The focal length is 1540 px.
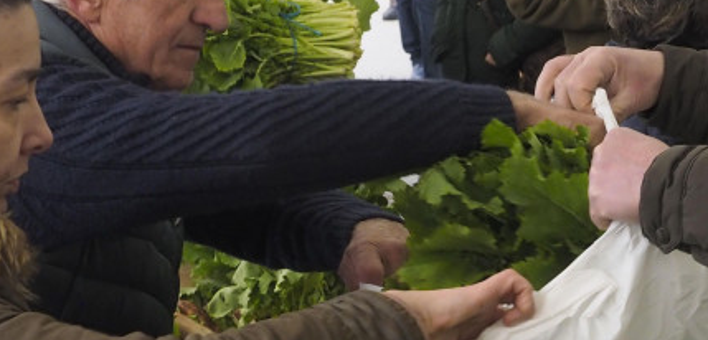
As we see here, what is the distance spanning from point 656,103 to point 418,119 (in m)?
0.41

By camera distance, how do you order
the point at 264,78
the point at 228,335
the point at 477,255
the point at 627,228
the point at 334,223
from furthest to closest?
the point at 264,78 → the point at 334,223 → the point at 477,255 → the point at 627,228 → the point at 228,335

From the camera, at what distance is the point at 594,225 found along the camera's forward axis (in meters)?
2.01

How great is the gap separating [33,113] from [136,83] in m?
0.64

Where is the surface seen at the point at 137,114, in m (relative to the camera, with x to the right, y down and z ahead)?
(-0.29, -0.08, 2.15)

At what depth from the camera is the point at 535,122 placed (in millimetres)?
2275

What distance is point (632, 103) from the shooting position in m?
2.34

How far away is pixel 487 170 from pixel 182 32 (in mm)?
551

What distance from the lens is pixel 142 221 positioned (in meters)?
2.19

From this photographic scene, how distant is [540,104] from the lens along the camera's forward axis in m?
2.29

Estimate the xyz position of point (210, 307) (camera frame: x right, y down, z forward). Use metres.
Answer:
(-0.33, 0.32, 3.61)

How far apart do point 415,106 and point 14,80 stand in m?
0.65

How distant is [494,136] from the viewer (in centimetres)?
221

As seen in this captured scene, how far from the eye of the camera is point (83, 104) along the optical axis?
2.17 meters

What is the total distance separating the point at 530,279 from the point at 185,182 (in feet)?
1.61

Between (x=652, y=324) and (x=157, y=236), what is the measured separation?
883 millimetres

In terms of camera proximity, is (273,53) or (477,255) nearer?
(477,255)

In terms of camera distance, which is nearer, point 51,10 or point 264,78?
point 51,10

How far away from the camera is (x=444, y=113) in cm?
222

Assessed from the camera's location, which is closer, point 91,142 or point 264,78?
point 91,142

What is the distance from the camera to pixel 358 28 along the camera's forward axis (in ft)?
13.4

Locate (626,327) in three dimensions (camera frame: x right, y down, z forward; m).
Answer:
(0.33, 0.19, 1.86)

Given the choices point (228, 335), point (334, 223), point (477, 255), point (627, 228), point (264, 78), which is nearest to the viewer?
point (228, 335)
